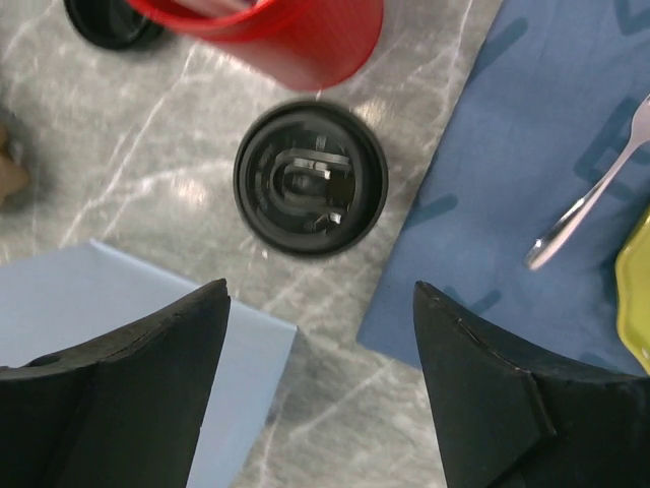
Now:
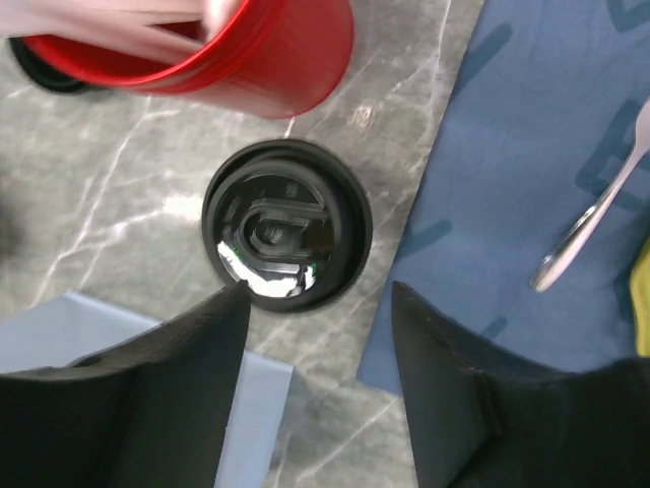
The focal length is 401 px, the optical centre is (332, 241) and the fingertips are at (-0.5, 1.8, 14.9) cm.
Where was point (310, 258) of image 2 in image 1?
[330, 206]
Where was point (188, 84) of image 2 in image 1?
[235, 37]
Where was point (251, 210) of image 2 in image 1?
[281, 159]
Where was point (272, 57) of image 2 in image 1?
[313, 23]
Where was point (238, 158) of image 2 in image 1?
[271, 115]
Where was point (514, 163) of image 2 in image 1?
[519, 148]
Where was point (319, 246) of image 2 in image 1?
[340, 196]
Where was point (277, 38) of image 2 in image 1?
[320, 6]
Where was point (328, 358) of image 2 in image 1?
[331, 320]
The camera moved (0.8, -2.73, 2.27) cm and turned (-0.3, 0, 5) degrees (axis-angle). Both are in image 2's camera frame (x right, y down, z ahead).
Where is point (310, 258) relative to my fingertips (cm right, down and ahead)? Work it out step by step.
Same point in image 1: (330, 206)
Lens distortion: small
With the camera's turn undone = (330, 206) rotated by (0.3, 0, -5) degrees = (327, 204)
Disparity in y = 204 − 258 = -54 px
Pixels from centre = 204 − 241 = -37 px
Depth = (focal length × move down − pixels from centre × move ahead) / disparity = (401 × (-2.73) − (-37) × 2.27) / (-54) = (-1094.73 − (-83.99)) / (-54) = -1010.74 / (-54) = 18.7 cm
Right of the camera = (x − centre x) × depth / focal length = (310 − 332) × 18.7 / 401 = -1.0 cm
Down from the camera = (y − centre y) × depth / focal length = (258 − 241) × 18.7 / 401 = 0.8 cm
From the fingertips = (right, down, depth) − fingertips = (-1.0, 0.8, 18.7) − (-0.5, 1.8, 14.9) = (-0.5, -1.0, 3.8) cm
Between the fingers? no
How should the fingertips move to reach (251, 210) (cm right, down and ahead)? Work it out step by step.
Same point in image 1: (281, 159)
Lens distortion: small
With the camera's turn undone = (281, 159) rotated by (0.3, 0, -5) degrees = (274, 162)
Disparity in y = 162 − 210 = -48 px
Pixels from centre = 162 − 241 = -79 px
Depth = (focal length × move down − pixels from centre × move ahead) / disparity = (401 × (-2.73) − (-79) × 2.27) / (-48) = (-1094.73 − (-179.33)) / (-48) = -915.4 / (-48) = 19.1 cm
Right of the camera = (x − centre x) × depth / focal length = (251 − 332) × 19.1 / 401 = -3.9 cm
Down from the camera = (y − centre y) × depth / focal length = (210 − 241) × 19.1 / 401 = -1.5 cm
From the fingertips = (right, down, depth) − fingertips = (-3.9, -1.5, 19.1) − (-0.5, 1.8, 14.9) = (-3.4, -3.3, 4.2) cm
Between the fingers? no
